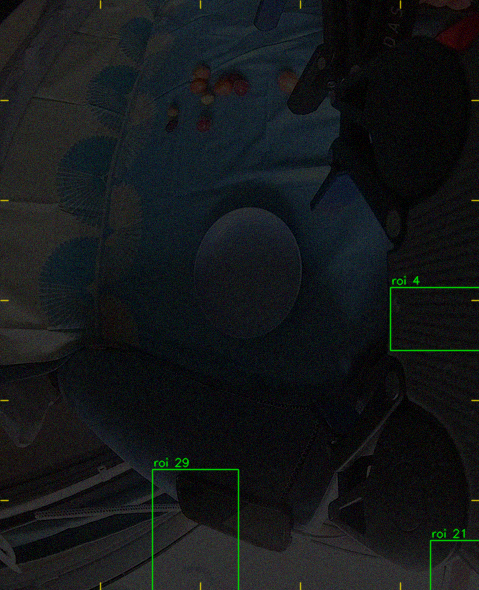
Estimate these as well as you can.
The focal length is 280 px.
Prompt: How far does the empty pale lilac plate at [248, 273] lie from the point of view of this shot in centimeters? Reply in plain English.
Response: That's 41.9cm.

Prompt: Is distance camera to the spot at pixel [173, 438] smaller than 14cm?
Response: No.

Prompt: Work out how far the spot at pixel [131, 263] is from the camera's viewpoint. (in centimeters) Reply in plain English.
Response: About 60.4cm.

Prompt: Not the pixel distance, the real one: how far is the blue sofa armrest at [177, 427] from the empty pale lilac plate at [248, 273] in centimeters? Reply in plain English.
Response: Straight line: 25.1cm.

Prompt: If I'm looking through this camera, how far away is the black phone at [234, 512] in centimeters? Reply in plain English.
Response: Its depth is about 24.8cm.

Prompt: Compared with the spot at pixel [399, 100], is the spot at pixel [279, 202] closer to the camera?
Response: No.

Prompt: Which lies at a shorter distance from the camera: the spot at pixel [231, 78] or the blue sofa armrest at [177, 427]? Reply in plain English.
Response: the blue sofa armrest at [177, 427]

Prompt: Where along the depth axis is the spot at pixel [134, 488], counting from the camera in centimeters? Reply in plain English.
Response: Depth: 67.3cm.

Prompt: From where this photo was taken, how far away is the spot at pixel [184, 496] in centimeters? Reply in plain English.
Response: It's 28.9cm away.

